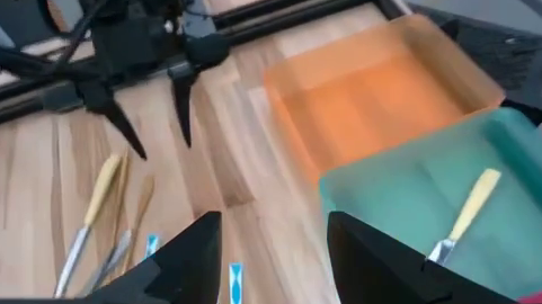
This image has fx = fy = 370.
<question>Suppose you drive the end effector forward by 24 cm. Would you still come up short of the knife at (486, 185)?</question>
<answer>Yep.</answer>
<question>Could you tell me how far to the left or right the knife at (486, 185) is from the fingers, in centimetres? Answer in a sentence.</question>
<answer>The horizontal offset in the image from the tool tip to the knife at (486, 185) is 28.7 cm to the right.</answer>
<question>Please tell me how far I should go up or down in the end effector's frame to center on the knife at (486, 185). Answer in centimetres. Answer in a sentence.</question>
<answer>In gripper coordinates, the vertical correction needed to align with the knife at (486, 185) is 12.3 cm down.</answer>
